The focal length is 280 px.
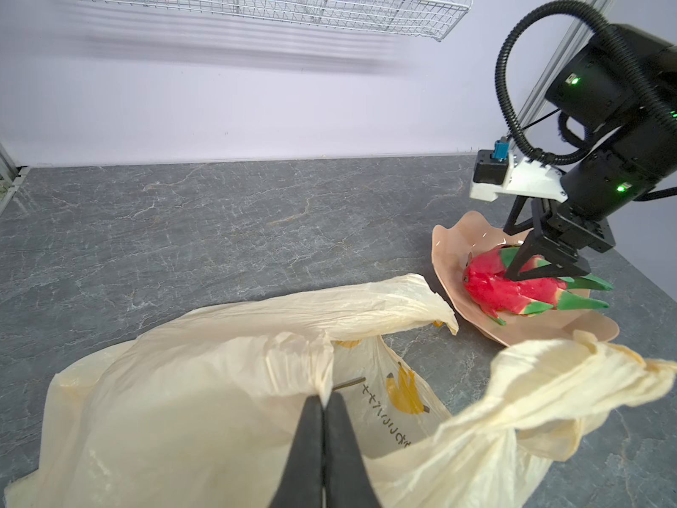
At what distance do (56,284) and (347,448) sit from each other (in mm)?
474

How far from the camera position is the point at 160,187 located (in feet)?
1.667

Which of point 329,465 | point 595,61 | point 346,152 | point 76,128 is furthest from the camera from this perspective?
point 346,152

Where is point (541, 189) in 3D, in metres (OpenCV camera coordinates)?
(0.219, -0.066, 0.329)

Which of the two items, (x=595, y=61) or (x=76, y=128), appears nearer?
(x=595, y=61)

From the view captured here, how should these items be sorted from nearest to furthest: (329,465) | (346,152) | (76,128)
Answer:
(329,465) → (76,128) → (346,152)

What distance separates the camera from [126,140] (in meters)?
0.526

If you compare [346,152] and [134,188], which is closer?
[134,188]

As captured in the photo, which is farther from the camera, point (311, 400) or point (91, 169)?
point (91, 169)

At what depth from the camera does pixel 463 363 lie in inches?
15.82

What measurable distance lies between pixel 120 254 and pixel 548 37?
3.196 ft

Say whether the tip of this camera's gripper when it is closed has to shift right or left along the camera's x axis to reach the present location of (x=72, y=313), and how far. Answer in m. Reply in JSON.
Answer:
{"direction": "left", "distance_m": 0.329}

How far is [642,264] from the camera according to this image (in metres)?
0.619

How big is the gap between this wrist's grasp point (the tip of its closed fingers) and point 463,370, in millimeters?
358

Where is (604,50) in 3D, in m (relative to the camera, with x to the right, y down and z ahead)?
(0.221, -0.160, 0.254)

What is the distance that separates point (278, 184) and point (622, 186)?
49.2 centimetres

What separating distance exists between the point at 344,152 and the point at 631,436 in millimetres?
659

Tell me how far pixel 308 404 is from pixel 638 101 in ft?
1.150

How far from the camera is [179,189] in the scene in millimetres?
515

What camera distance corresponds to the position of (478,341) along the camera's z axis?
0.429m

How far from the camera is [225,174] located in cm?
56.6

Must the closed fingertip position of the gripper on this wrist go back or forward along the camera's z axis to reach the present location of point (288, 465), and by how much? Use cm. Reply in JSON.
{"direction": "back", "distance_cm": 2.8}

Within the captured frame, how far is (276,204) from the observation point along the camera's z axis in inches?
21.13

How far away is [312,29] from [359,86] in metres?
0.144

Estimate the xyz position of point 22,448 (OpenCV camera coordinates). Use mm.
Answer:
(-302, 172, 251)

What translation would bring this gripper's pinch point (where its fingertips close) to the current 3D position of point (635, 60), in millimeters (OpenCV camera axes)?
(245, -195, 152)

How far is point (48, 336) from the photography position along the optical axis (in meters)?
0.314
